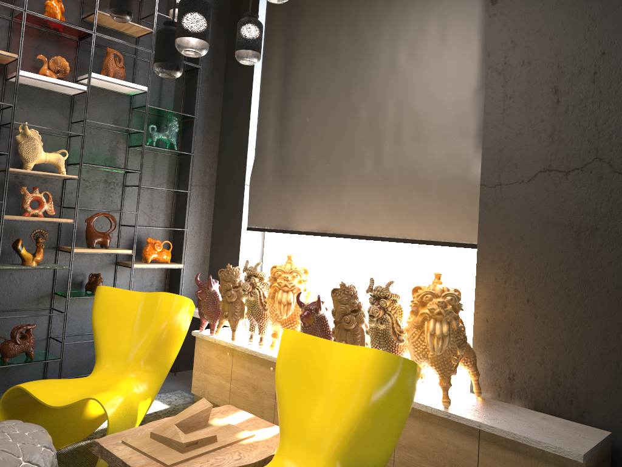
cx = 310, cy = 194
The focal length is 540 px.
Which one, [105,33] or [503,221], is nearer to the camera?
[503,221]

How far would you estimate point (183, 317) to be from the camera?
3396mm

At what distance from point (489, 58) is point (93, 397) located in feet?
9.13

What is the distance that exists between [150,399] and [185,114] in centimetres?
246

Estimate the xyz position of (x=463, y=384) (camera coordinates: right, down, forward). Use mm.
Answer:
(849, 1060, 2998)

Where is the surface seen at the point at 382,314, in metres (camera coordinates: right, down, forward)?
(0.38, 0.64, 2.86)

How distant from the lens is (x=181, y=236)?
4859 millimetres

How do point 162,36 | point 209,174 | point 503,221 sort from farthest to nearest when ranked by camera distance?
point 209,174 → point 503,221 → point 162,36

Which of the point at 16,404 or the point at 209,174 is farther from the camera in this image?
the point at 209,174

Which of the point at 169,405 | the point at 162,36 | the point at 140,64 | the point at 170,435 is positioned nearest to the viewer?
the point at 162,36

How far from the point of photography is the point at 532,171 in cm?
282

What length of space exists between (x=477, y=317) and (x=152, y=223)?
9.88 ft

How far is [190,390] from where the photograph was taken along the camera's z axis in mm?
4298

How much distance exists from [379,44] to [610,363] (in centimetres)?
249

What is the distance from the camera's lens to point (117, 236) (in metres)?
4.57

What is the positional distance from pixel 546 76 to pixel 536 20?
0.33m

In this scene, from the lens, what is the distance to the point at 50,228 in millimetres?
4172

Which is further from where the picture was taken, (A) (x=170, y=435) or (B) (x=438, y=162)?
(B) (x=438, y=162)

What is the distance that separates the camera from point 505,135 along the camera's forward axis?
294 cm

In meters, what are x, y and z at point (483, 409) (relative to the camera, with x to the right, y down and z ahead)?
(0.85, 1.05, 2.63)

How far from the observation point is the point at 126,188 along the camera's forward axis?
15.2 feet

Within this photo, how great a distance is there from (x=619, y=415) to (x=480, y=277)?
88 centimetres

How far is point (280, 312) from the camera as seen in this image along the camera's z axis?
3.32 m
